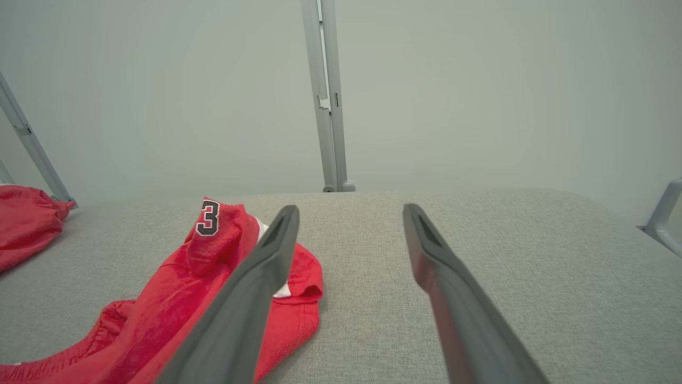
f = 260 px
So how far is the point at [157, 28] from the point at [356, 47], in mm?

513 millimeters

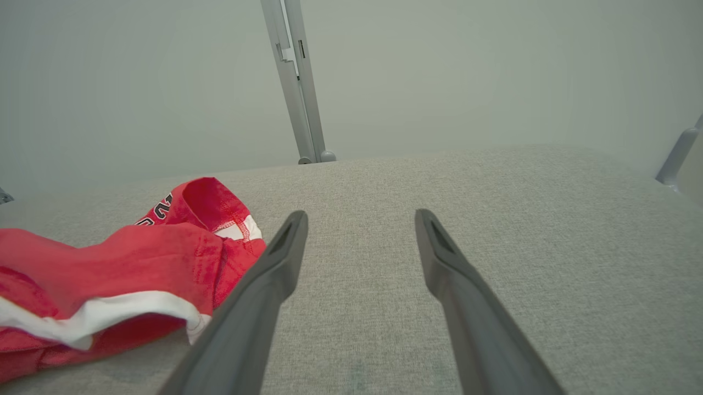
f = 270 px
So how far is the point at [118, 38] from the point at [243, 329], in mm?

780 millimeters

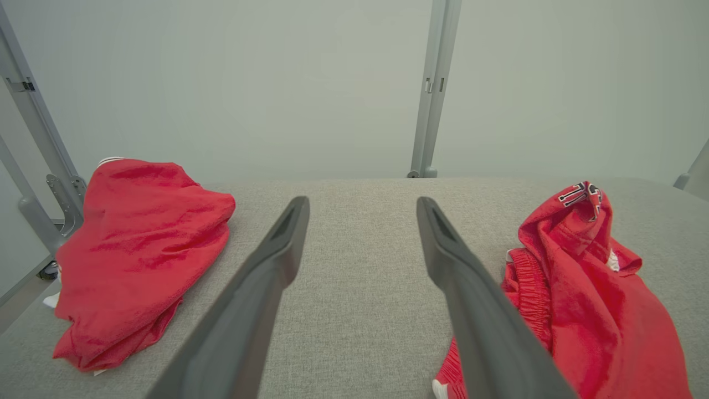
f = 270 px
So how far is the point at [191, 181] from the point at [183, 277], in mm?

141 millimeters

